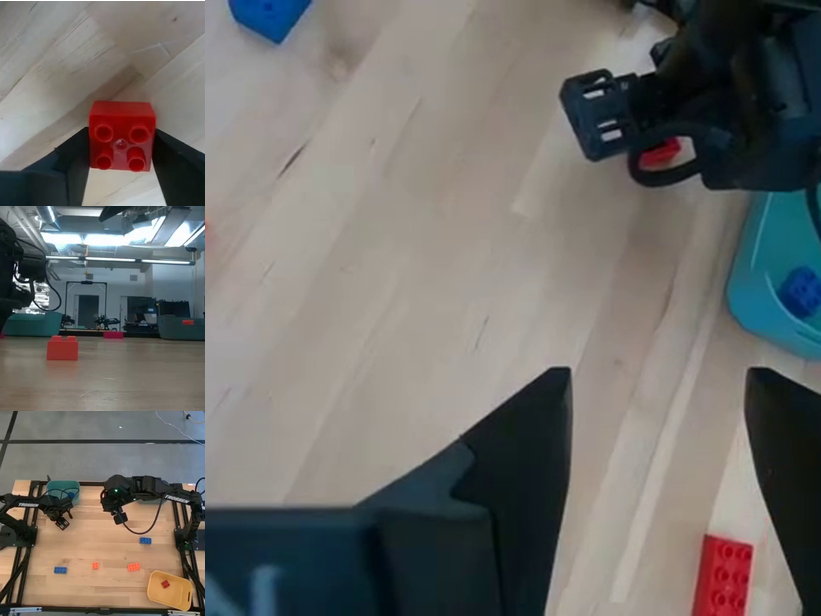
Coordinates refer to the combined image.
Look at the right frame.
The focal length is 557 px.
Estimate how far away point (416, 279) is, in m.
0.387
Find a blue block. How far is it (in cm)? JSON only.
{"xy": [802, 293], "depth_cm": 47.2}
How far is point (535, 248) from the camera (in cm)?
42.2
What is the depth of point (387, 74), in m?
0.411
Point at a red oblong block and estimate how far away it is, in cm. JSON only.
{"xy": [725, 573], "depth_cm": 40.0}
